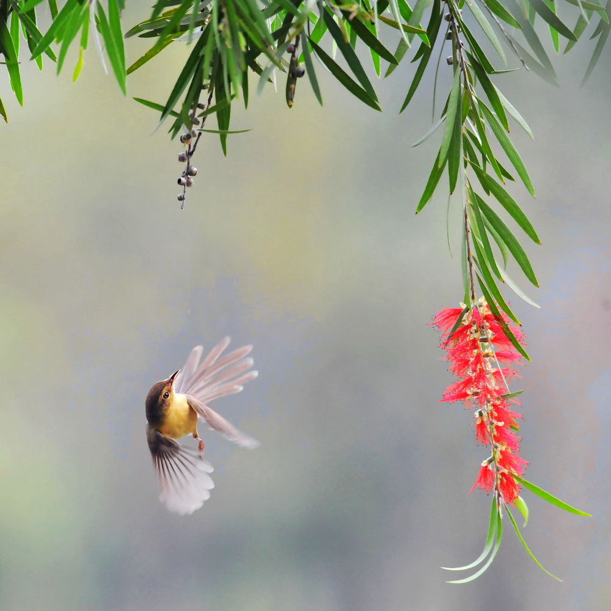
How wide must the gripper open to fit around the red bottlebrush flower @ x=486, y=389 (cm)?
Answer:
4.3 centimetres
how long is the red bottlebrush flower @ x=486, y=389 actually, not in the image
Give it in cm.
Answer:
10.9 centimetres
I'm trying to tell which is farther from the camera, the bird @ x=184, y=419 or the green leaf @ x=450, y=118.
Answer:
The bird
